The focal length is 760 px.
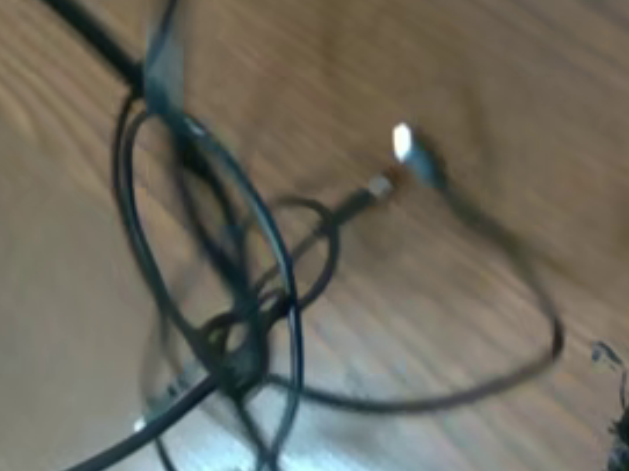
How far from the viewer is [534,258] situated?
36.1 centimetres

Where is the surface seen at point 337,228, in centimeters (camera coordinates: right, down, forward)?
(1.1, -0.4, 39.3)

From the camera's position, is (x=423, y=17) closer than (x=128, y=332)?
Yes

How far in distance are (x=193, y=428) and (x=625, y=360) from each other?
0.214 meters

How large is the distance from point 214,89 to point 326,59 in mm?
68

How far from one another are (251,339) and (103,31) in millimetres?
216

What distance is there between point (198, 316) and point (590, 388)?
19.7 centimetres

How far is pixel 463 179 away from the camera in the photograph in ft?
1.235

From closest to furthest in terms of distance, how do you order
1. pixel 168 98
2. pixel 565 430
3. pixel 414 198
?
pixel 565 430 < pixel 414 198 < pixel 168 98

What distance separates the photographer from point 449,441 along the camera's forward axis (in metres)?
0.363

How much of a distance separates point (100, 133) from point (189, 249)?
0.097 m

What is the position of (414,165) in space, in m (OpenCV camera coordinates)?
(0.049, -0.036, 0.384)

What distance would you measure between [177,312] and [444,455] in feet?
0.518

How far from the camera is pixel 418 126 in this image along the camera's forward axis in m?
0.387

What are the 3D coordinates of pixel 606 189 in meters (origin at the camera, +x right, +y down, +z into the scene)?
(0.133, -0.022, 0.355)

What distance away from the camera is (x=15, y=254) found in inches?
18.05

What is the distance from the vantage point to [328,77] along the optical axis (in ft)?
1.333

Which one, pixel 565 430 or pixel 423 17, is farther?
pixel 423 17

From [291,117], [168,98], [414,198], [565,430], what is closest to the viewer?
[565,430]

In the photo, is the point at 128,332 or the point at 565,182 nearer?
the point at 565,182

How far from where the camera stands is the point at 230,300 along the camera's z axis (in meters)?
0.407

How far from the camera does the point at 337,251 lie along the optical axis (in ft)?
1.284

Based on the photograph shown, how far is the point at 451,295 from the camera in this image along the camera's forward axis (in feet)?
1.217
